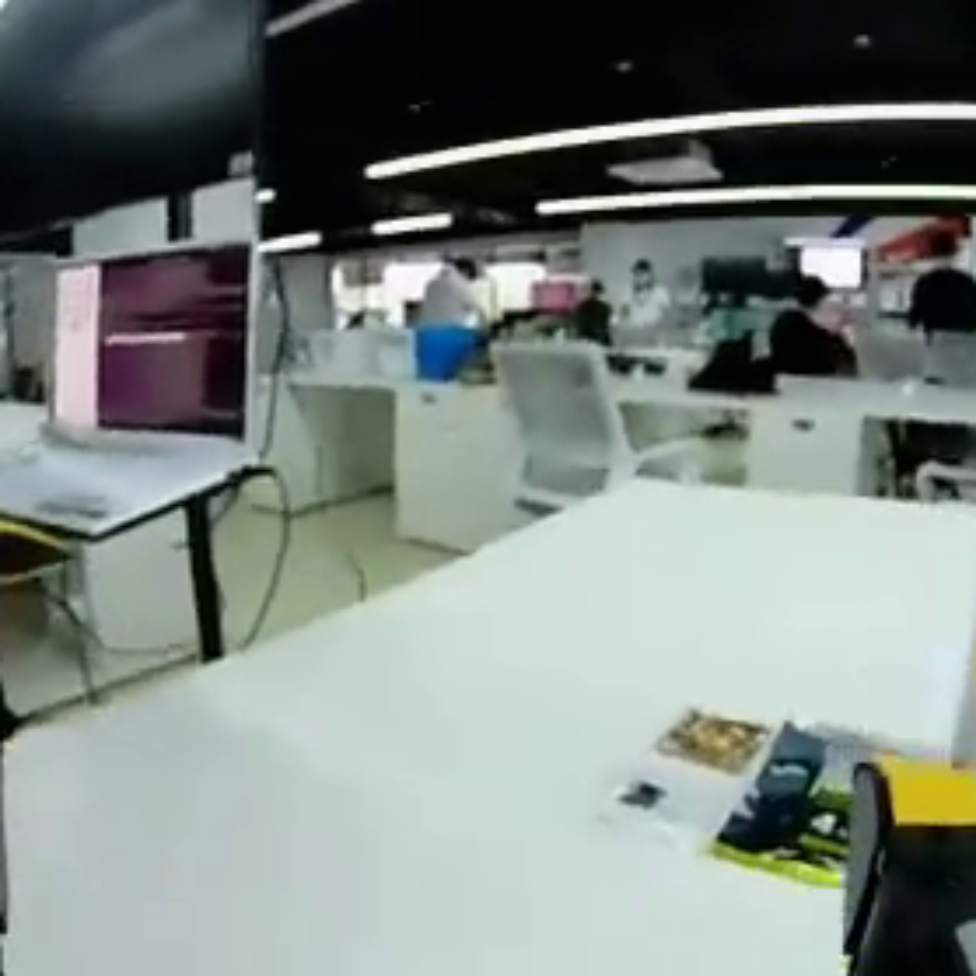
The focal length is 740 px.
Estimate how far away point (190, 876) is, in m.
0.319
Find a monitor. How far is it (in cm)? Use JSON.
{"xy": [148, 330], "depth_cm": 82.1}
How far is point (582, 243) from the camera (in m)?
5.940
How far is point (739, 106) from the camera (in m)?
4.437
